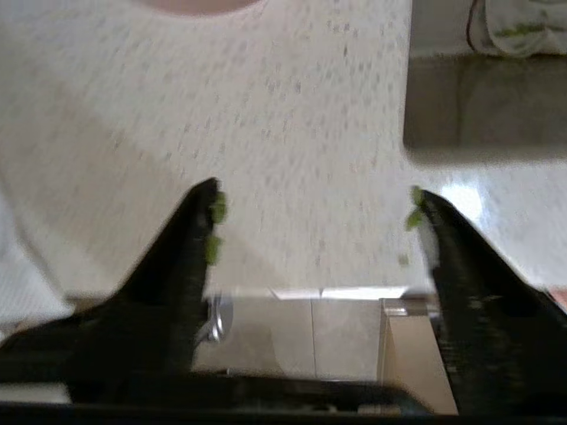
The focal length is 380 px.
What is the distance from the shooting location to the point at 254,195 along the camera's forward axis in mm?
229

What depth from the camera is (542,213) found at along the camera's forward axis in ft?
0.736

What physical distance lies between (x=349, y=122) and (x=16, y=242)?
233mm

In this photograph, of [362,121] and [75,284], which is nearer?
[362,121]

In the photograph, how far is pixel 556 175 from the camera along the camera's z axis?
8.54 inches

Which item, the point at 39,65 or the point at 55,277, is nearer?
the point at 39,65

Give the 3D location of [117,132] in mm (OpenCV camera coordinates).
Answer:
(-93, -45, 215)

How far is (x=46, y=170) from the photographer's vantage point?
0.230m

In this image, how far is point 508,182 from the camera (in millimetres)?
221

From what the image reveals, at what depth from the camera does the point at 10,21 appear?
0.189m

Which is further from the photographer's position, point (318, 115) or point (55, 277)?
point (55, 277)

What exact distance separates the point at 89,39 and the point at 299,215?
0.146 metres

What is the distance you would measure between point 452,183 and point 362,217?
2.18 inches

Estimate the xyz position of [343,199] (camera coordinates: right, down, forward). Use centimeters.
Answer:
(3.6, -0.8, 22.6)

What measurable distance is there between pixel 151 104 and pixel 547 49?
0.351 meters

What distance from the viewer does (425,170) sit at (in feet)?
0.712

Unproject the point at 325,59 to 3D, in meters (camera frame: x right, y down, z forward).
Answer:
(0.021, -0.075, 0.188)

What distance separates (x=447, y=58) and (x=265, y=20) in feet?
0.820

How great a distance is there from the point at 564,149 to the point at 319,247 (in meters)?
0.156

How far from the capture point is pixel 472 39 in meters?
0.355

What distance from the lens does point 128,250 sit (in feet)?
0.841
